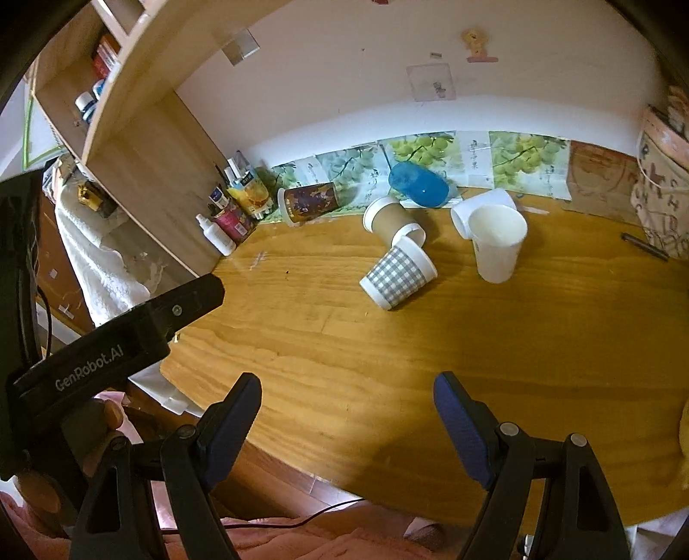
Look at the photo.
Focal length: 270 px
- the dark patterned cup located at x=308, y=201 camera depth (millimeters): 504
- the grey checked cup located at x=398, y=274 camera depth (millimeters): 318
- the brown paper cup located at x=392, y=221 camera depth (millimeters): 370
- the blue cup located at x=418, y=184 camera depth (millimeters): 409
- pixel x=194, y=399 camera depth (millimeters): 419
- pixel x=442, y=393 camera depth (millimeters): 105
